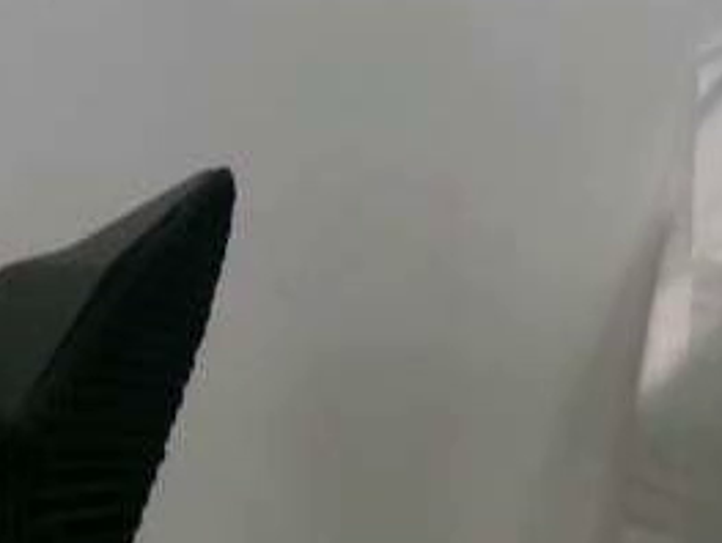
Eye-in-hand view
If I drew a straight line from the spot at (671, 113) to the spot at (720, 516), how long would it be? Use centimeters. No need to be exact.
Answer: 15 centimeters
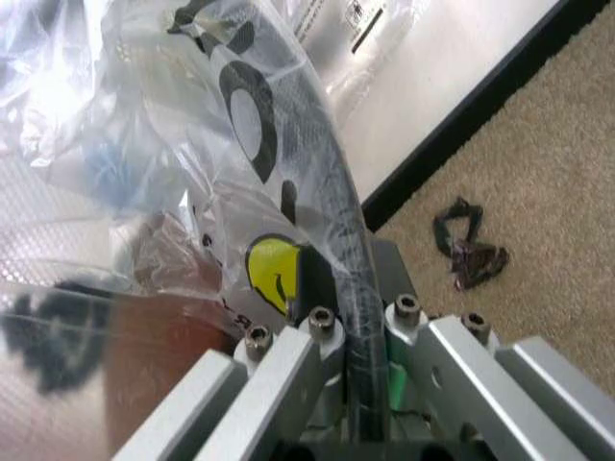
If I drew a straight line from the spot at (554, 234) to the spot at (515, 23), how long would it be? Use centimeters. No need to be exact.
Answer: 19 centimeters
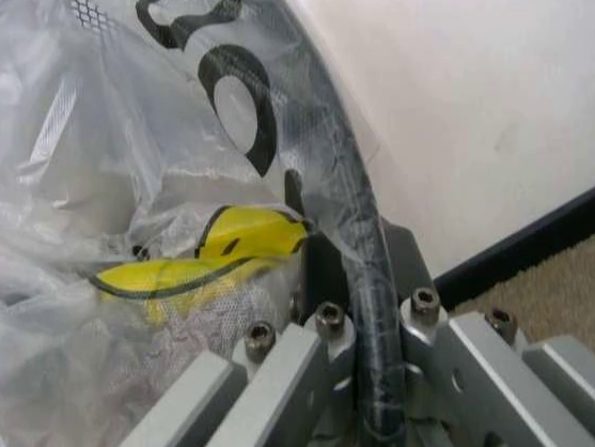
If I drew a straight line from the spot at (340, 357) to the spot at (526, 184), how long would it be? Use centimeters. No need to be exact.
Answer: 41 centimeters
